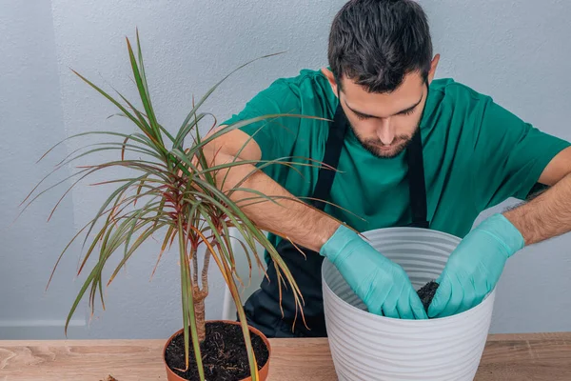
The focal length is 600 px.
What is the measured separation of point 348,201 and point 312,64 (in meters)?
0.50

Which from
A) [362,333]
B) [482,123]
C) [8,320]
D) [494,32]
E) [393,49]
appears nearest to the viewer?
[362,333]

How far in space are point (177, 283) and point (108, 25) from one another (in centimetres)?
86

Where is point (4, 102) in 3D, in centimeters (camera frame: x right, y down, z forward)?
(-87, -27, 185)

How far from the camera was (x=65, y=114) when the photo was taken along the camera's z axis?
1.76 m

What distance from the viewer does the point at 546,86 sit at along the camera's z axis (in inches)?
69.5

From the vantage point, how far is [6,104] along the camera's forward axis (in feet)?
6.08

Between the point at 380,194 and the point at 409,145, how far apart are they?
0.46 ft

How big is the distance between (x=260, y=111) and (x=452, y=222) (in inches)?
21.3

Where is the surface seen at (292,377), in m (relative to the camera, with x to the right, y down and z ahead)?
(0.01, 0.33, 1.04)

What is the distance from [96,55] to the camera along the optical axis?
1.69m

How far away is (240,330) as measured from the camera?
0.95 m

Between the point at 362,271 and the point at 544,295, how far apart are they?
1.29 meters

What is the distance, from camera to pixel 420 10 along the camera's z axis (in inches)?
45.1

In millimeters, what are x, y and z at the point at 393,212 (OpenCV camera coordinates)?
(259, 54, 1435)

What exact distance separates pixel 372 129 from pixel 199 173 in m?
0.53

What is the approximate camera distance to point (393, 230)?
110 centimetres

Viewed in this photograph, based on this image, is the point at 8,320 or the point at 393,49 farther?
the point at 8,320

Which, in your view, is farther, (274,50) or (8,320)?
(8,320)

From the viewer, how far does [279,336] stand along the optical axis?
4.77 feet

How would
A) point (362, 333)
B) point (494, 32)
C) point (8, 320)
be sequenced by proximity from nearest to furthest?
point (362, 333) < point (494, 32) < point (8, 320)

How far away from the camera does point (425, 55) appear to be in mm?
1118
